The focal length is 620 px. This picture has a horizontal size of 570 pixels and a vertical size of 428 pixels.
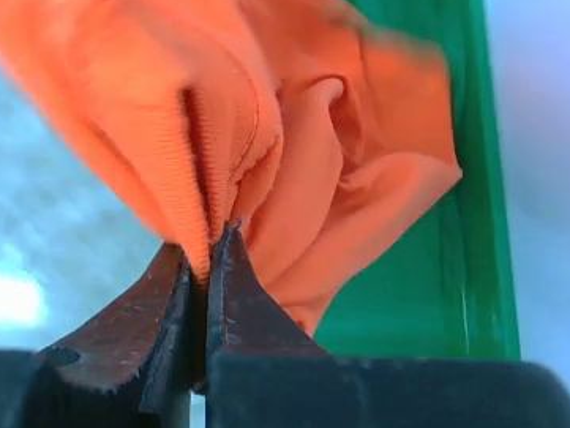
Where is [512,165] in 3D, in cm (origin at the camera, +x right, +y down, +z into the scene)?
(18.2, -4.0, 51.4)

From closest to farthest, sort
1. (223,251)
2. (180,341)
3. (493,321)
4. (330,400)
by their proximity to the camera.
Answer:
(330,400), (180,341), (223,251), (493,321)

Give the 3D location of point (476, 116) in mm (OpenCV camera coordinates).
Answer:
(164, -85, 547)

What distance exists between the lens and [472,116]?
0.55 m

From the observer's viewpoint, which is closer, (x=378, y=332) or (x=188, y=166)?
(x=188, y=166)

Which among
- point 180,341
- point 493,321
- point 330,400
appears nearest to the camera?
point 330,400

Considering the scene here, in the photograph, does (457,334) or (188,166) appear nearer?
(188,166)

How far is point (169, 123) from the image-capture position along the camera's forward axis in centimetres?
13.2

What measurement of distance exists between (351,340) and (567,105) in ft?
0.81

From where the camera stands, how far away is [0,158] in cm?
53.3

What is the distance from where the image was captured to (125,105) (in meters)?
0.14

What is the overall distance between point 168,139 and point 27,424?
10.3 cm

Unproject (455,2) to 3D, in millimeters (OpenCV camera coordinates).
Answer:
(157, -195, 571)

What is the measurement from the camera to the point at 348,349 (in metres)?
0.54

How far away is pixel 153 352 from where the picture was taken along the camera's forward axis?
0.08 meters

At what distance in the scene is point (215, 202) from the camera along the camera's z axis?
0.13 metres

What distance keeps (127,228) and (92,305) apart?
0.235 ft

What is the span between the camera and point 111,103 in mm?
139

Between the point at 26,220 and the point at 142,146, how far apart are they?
437mm

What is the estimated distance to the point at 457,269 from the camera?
0.56m

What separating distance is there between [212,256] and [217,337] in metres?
0.04

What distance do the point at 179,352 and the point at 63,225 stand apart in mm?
487

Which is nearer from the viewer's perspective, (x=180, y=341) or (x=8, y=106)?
(x=180, y=341)
